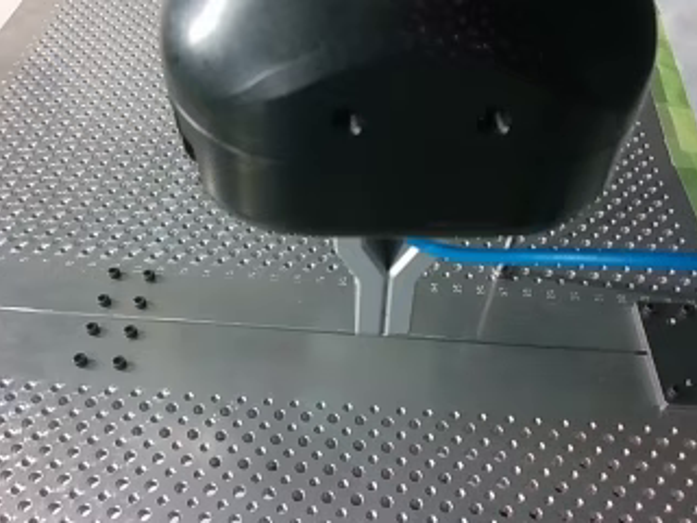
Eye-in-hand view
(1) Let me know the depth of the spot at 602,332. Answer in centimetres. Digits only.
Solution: 55.0
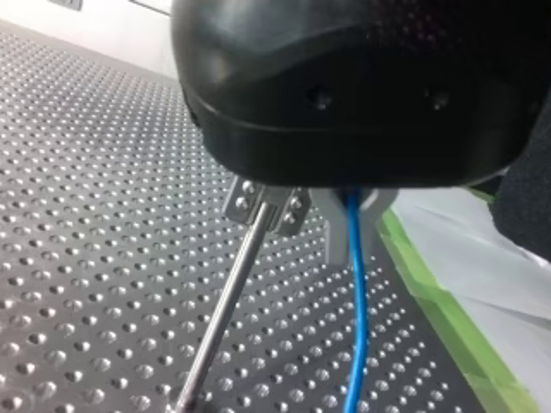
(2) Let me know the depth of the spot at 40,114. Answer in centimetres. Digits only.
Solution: 49.7
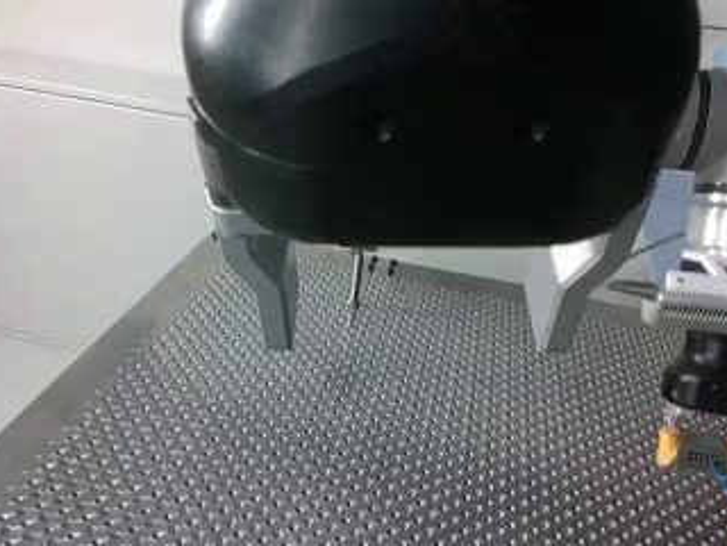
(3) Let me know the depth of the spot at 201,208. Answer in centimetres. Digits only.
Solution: 158.5
